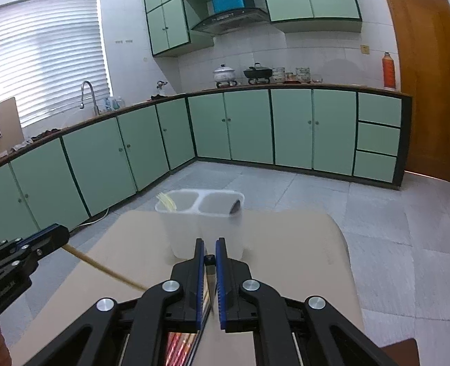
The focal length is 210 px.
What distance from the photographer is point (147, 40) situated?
6.999ft

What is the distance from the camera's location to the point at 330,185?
63.46 inches

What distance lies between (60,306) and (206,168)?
2014mm

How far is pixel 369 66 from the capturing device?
1477 millimetres

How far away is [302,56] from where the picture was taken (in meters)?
1.811

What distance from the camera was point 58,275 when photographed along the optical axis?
95.2 cm

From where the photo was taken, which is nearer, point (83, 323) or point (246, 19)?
point (83, 323)

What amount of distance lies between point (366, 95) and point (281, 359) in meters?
1.740

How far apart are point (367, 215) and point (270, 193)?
0.761 meters

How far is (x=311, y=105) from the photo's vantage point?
1.532m

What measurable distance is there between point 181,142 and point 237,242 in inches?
79.07

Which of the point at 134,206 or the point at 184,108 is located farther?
the point at 184,108

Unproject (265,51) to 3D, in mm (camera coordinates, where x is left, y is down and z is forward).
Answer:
(-469, -1447, 1990)

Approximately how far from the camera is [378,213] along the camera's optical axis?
1.183m

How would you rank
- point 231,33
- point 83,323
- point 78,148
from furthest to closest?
point 231,33 → point 78,148 → point 83,323

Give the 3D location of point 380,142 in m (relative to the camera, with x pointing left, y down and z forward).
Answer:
(-1.229, -0.325, 1.314)

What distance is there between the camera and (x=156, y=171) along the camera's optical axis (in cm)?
195.8

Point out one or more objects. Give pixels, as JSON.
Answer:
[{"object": "black chopstick", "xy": [209, 259]}]
